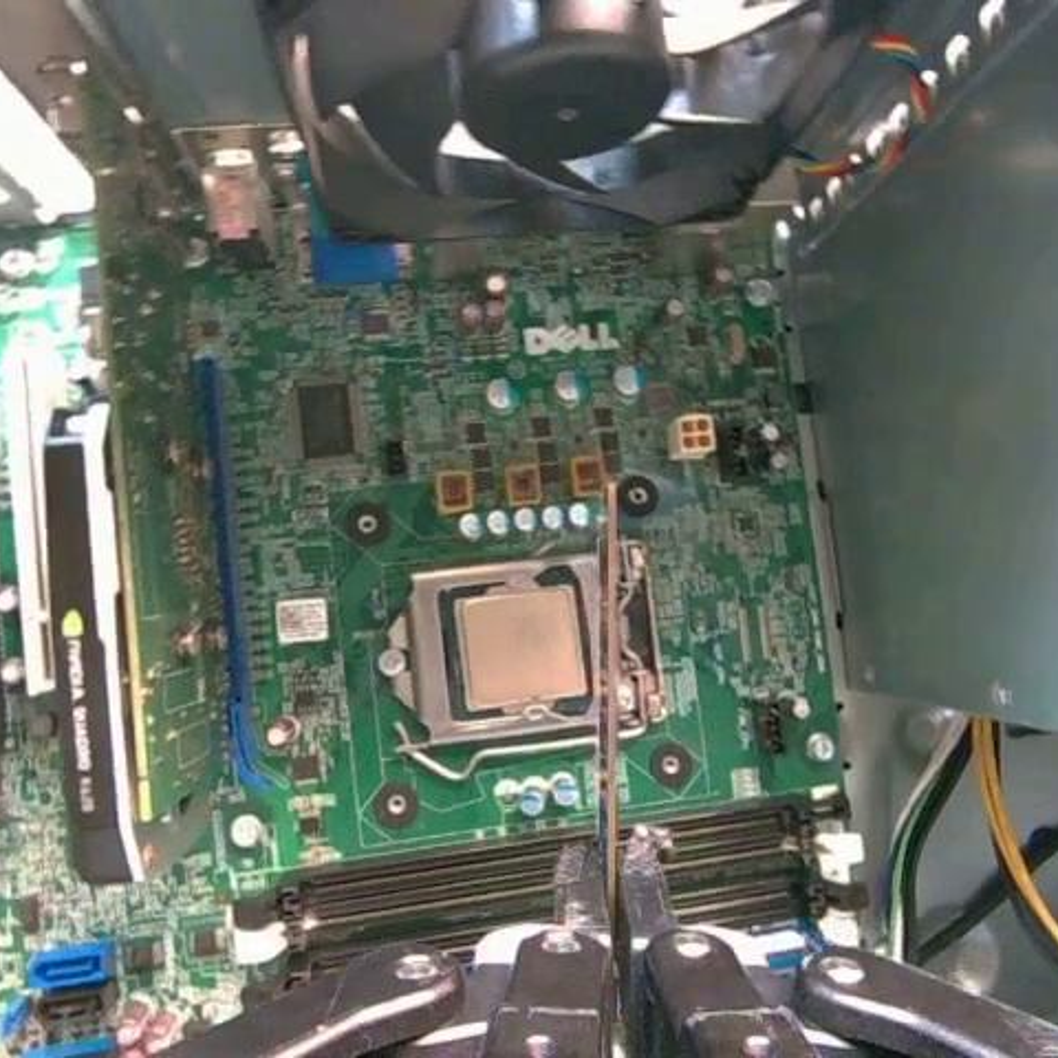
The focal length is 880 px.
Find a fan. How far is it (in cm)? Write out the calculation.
Location: (457, 120)
Edge pixels: (300, 120), (805, 120)
Size in pixels = 805 - 300 = 505 px
Physical size ≈ 9.3 cm
Depth = focal length * physical size / size in pixels = 880 * 9.3 / 505 = 16.2 cm
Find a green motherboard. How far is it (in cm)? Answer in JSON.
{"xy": [353, 474], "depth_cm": 23.7}
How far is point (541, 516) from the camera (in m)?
0.24
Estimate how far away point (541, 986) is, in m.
0.09
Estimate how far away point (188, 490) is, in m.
0.20
